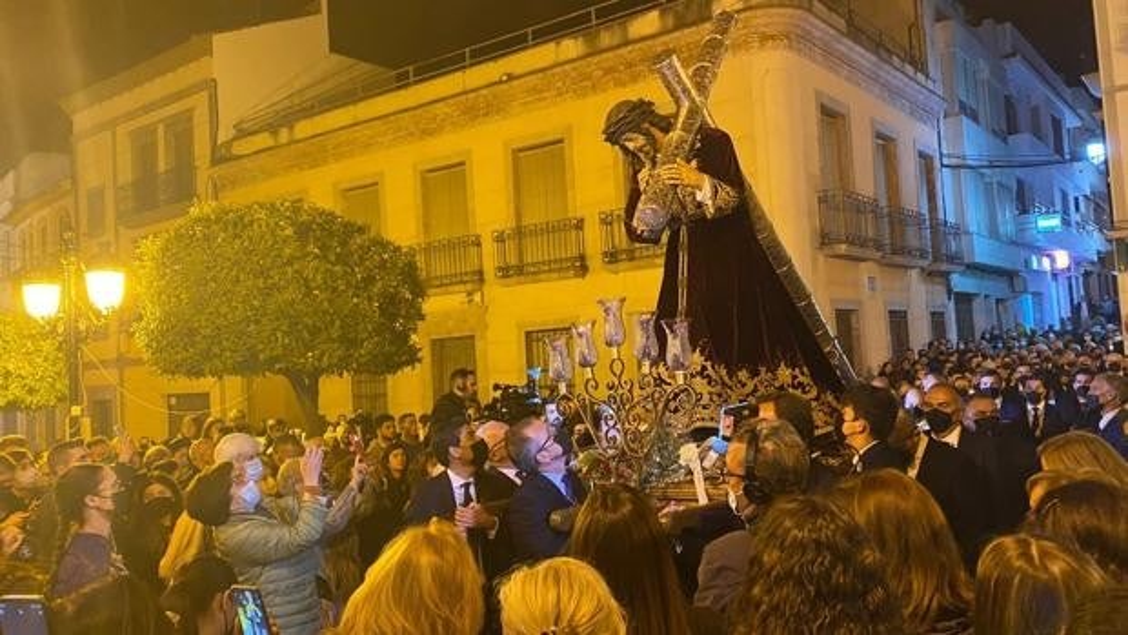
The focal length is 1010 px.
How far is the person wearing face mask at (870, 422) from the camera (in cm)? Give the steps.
Edge pixels: (863, 384), (877, 469)
True span ≈ 36.3 cm
Span in the image = √((877 − 863)² + (469 − 384)²) = 86 px
Depth = focal length × true span ÷ span in the image = 1010 × 36.3 ÷ 86 = 426.3 cm
